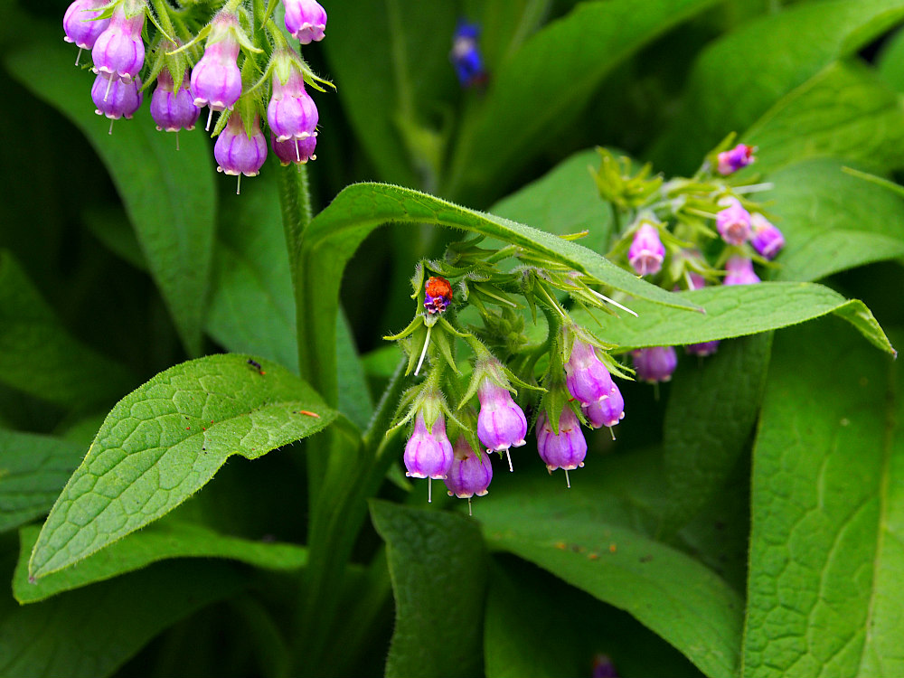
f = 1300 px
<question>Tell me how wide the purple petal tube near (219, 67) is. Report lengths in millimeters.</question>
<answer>around 8 millimeters</answer>
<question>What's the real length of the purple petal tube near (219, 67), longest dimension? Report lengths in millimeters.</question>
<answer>around 17 millimeters</answer>
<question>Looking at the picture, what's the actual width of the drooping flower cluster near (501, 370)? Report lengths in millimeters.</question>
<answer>around 44 millimeters</answer>
